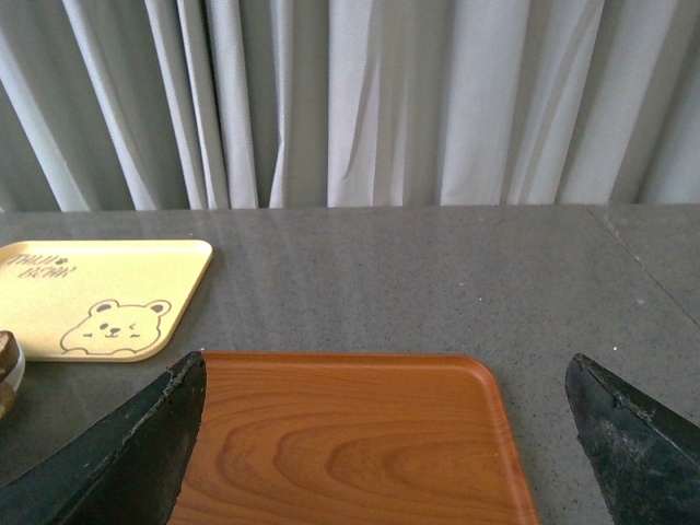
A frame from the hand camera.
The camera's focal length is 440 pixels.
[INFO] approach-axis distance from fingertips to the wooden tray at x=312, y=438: 16.5 centimetres
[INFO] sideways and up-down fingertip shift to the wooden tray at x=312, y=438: left: 4.0 centimetres; down: 23.2 centimetres
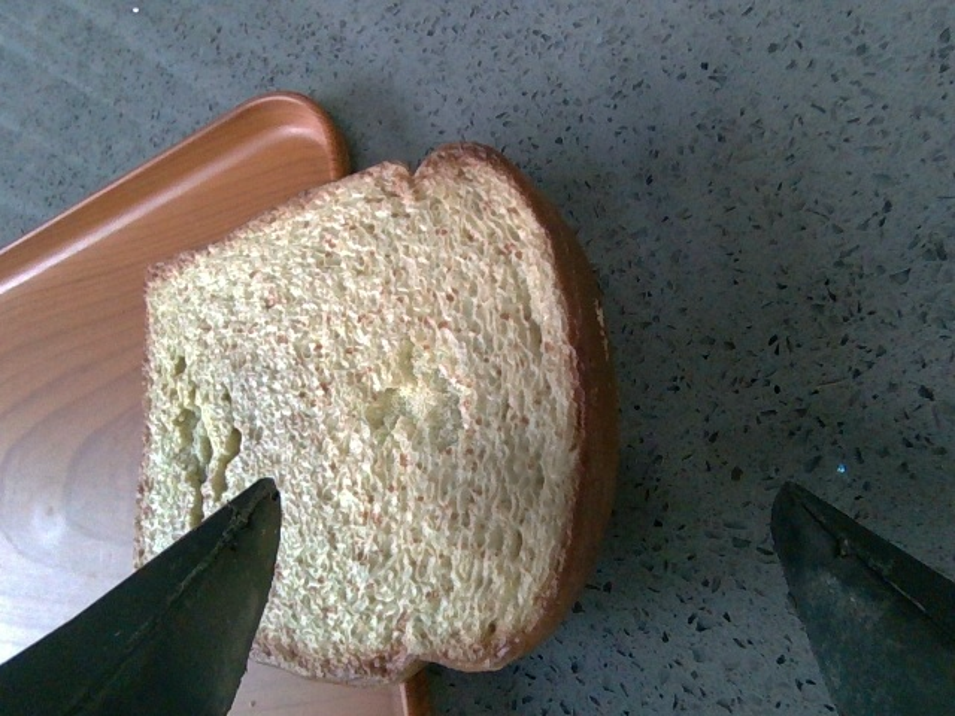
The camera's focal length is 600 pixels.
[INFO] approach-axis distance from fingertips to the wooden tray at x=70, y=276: 15.0 centimetres
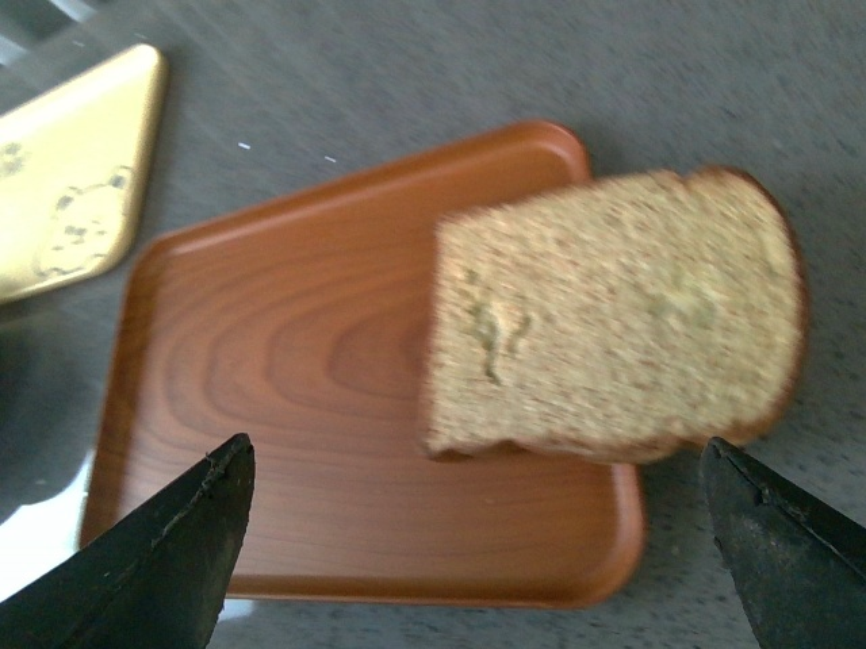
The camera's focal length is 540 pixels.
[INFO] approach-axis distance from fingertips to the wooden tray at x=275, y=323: 19.8 centimetres
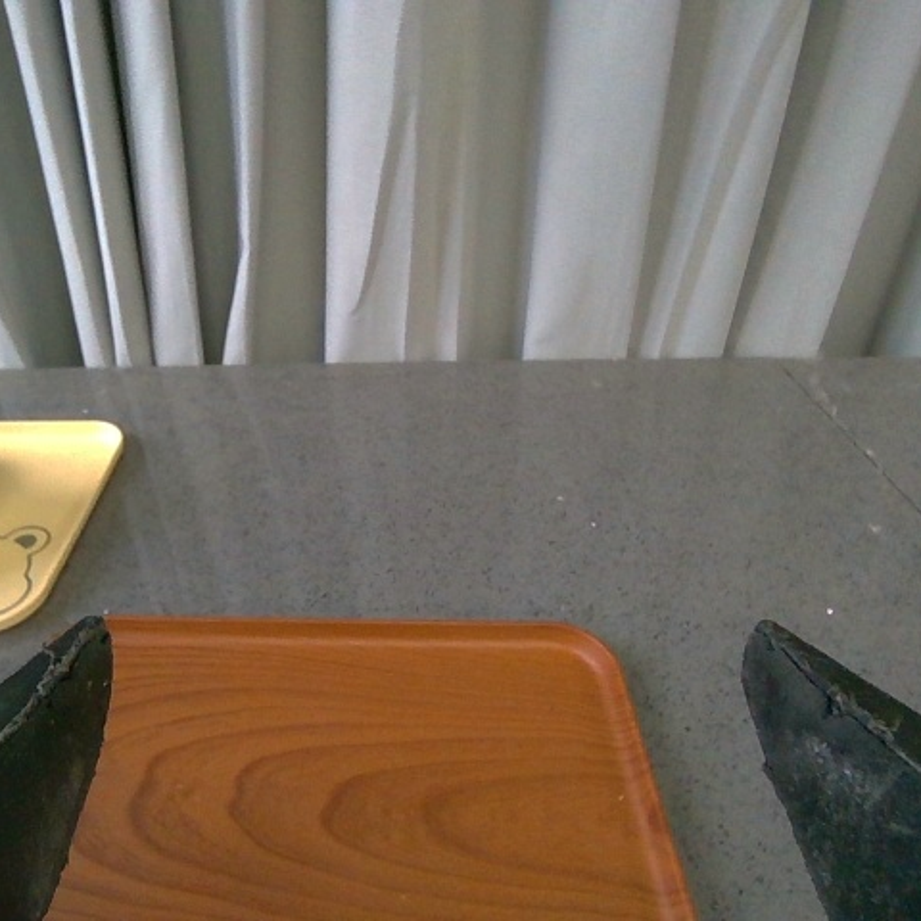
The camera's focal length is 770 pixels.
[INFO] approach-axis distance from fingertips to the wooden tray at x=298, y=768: 16.4 centimetres
